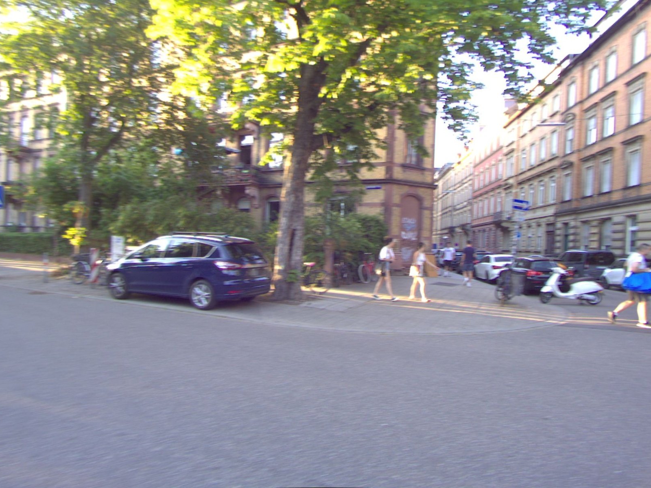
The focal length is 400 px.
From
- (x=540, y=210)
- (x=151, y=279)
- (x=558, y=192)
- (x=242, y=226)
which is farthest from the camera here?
(x=540, y=210)

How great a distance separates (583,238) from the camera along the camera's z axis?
28.7 metres

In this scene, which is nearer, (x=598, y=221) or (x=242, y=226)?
(x=242, y=226)

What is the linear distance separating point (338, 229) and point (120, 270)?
23.0 feet

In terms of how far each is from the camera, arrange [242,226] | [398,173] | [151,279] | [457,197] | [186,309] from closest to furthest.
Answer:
[186,309]
[151,279]
[242,226]
[398,173]
[457,197]

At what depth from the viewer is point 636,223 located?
895 inches

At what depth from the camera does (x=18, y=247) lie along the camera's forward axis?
2199 cm

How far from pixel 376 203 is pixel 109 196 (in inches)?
555

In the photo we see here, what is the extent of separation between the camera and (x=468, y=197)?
199ft

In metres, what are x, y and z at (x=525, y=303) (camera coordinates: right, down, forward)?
(5.72, 1.64, 11.48)

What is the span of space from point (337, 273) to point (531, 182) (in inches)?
1211

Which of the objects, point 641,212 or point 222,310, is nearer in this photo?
point 222,310

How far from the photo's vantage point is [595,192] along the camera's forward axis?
2672 centimetres

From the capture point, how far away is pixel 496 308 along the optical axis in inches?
411

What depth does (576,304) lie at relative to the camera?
39.1ft

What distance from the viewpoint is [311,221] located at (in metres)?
14.4

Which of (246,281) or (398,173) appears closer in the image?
(246,281)

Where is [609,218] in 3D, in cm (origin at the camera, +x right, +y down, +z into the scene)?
(1793, -157, 2535)

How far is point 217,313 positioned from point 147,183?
16.3m

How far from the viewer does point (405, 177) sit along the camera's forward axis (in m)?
20.1

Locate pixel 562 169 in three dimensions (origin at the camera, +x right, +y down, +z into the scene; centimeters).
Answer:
(1847, -561, 3140)

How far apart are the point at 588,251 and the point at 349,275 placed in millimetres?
15845

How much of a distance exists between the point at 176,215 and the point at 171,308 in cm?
850
